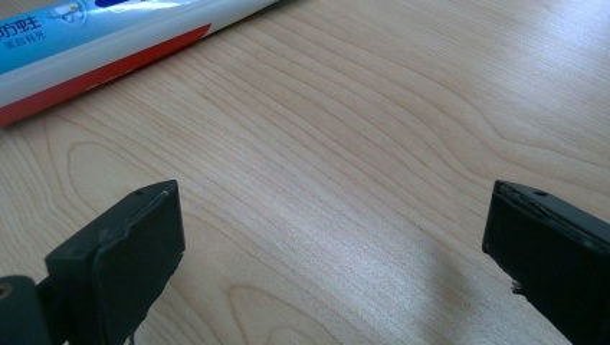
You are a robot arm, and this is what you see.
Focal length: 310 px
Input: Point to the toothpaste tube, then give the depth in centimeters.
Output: x=108, y=38, 14.2 centimetres
